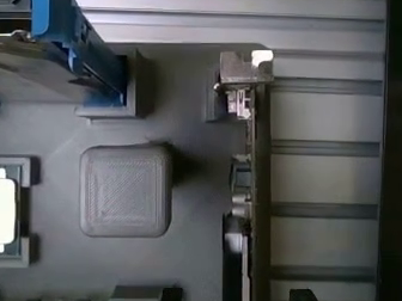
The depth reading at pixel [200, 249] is 11.6 inches.
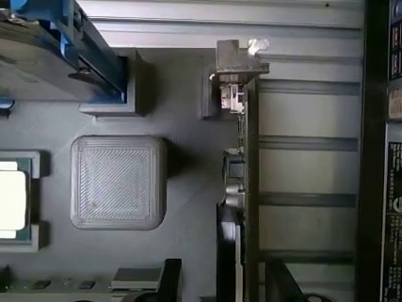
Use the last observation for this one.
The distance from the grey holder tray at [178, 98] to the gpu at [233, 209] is 3.9 inches.
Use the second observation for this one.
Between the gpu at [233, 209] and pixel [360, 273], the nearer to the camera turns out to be the gpu at [233, 209].
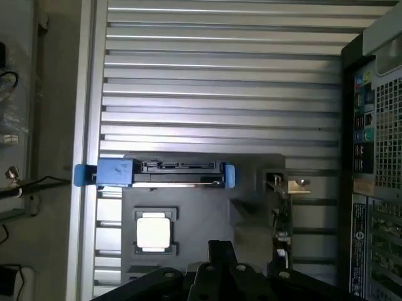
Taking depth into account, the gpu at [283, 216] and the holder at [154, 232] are 6.2 inches apart.
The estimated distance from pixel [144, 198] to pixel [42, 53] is 49.2 inches.
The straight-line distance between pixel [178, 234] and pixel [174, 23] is 11.5 inches.
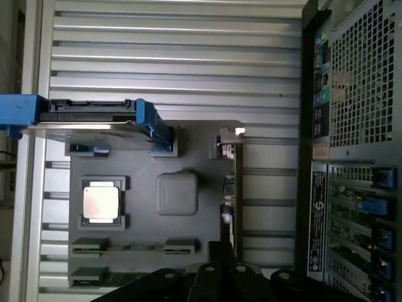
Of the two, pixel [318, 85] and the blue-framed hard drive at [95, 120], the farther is pixel [318, 85].
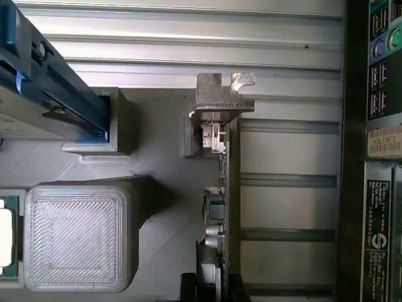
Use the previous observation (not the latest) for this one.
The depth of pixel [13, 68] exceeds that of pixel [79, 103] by 35.5 inches.
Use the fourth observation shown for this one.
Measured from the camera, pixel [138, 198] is 12.2 inches away.
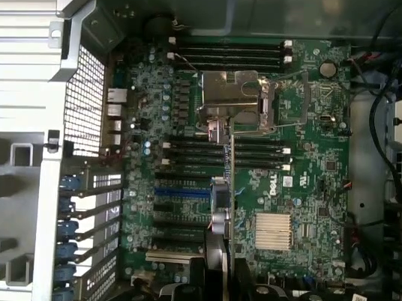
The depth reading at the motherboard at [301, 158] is 14.8 inches.
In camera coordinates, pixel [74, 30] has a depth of 10.2 inches.
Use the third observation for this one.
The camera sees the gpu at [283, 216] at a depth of 10.7 inches.
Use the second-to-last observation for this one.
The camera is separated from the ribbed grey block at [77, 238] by 3.1 inches.
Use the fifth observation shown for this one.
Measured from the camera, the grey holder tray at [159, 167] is 8.7 inches away.
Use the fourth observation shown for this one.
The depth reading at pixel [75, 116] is 6.4 inches.
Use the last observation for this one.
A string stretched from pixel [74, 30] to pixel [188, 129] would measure 6.9 inches.
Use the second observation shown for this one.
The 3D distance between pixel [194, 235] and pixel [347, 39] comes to 6.9 inches.
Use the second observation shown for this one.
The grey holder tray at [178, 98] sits 9.9 inches from the camera.
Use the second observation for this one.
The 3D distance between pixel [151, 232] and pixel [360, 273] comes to 5.5 inches.
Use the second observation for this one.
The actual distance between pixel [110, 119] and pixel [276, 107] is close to 4.6 inches.
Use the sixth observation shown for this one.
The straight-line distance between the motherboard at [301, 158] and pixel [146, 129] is 7.9 inches.
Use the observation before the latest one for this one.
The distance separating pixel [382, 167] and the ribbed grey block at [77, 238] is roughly 8.1 inches.
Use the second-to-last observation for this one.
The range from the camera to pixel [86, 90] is 5.8 inches.
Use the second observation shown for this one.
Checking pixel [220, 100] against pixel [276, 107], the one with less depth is pixel [220, 100].
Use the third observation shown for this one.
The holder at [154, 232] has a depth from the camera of 12.3 inches.
